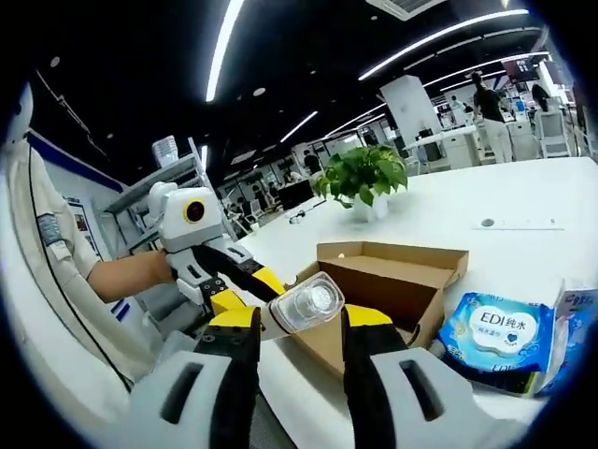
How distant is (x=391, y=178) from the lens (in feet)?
2.095

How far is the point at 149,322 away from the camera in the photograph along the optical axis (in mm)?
1336

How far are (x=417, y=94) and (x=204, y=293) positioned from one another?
5993mm

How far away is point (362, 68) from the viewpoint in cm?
308.9

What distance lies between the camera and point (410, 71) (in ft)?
11.971

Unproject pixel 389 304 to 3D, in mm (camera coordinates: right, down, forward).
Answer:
(149, 140, 285)

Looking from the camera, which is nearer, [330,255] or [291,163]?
[330,255]

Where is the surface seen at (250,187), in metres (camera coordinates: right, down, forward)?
(-1.514, -1.024, 5.884)

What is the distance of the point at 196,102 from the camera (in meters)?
2.299

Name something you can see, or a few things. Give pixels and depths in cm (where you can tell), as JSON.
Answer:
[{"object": "potted plant", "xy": [360, 178], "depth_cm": 65.2}, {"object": "blue wipes pack", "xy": [496, 327]}, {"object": "bottle cap", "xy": [308, 305], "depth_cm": 10.9}, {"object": "box", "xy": [397, 281], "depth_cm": 25.5}]

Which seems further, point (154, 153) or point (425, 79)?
point (425, 79)

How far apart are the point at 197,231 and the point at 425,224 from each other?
58.4 cm

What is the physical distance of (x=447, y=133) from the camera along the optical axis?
7.581ft

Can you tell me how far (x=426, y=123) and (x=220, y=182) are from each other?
6.301m

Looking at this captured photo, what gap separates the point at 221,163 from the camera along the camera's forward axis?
208.69 inches

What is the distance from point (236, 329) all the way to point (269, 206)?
577.1 cm

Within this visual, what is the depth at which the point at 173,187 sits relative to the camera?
0.669ft
